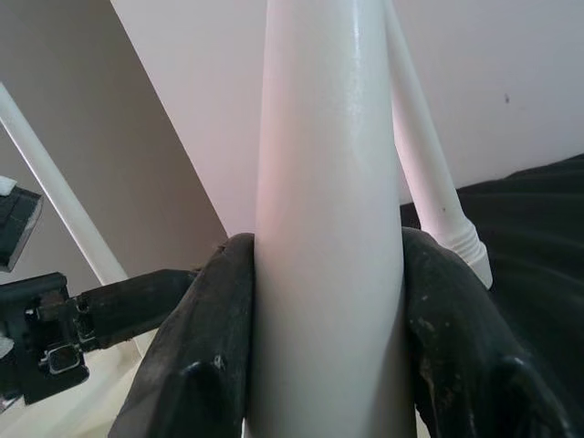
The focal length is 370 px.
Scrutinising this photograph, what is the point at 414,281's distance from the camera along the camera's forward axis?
0.069 metres

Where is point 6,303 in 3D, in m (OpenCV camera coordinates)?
(-0.121, 0.038, 0.157)

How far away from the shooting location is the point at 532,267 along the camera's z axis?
0.265 metres

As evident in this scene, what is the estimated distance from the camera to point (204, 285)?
68mm

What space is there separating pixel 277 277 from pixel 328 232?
13 millimetres

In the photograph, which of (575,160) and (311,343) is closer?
(311,343)

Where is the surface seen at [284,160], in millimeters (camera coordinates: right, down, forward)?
(-2, -12, 79)

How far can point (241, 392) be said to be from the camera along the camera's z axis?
0.208 ft

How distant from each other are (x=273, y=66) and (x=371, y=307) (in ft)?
0.195

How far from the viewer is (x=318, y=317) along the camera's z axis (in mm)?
68

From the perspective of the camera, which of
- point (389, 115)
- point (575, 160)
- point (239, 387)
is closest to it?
point (239, 387)

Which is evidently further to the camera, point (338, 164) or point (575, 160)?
point (575, 160)

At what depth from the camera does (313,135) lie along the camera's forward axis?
3.06 inches

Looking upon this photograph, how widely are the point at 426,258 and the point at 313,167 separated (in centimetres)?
2.9

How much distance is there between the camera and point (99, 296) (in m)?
0.176

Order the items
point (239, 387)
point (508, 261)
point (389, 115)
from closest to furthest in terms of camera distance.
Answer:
point (239, 387), point (389, 115), point (508, 261)

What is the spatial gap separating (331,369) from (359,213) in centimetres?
2.9

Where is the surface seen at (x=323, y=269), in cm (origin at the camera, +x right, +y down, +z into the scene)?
(0.6, 1.0, 7.0)

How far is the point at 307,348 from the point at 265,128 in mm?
49

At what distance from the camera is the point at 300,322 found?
0.226ft

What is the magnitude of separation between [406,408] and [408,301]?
19mm

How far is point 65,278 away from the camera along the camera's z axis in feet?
0.581

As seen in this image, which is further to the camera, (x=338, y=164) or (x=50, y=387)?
(x=50, y=387)
